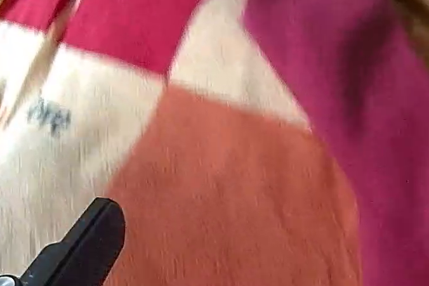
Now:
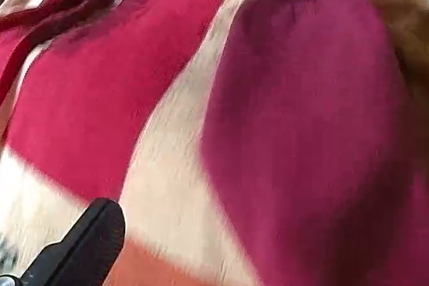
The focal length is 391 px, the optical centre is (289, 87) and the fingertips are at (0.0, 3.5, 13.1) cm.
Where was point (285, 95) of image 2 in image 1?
out of view
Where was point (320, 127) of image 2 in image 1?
[329, 14]
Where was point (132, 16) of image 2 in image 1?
out of view
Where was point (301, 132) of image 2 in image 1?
[315, 17]
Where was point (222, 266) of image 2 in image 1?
[256, 96]
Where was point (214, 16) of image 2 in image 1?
out of view
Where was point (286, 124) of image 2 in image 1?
[304, 12]
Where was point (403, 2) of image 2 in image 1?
out of view
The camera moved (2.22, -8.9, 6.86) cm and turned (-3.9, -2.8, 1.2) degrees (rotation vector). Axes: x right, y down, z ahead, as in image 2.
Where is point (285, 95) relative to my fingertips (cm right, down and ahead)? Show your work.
Same point in image 1: out of view, so can't triangulate
Depth ≈ 18.1 cm
Right of the camera = (x − centre x) × depth / focal length = (285 − 289) × 18.1 / 391 = -0.2 cm
Down from the camera = (y − centre y) × depth / focal length = (95 − 87) × 18.1 / 391 = 0.4 cm
Offset = (right, down, depth) − fingertips = (-0.2, 0.4, 18.1) − (0.0, 3.5, 13.1) = (-0.2, -3.1, 5.0) cm
Would closing now pinch that exact spot? no
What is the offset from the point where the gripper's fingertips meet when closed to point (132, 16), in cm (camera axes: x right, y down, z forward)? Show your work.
Same point in image 1: out of view, so can't triangulate
Depth ≈ 26.1 cm
Right of the camera ≈ -11.3 cm
Down from the camera ≈ -5.1 cm
Offset = (right, down, depth) − fingertips = (-11.3, -5.1, 26.1) − (0.0, 3.5, 13.1) = (-11.3, -8.6, 13.0) cm
Would closing now pinch that exact spot? no
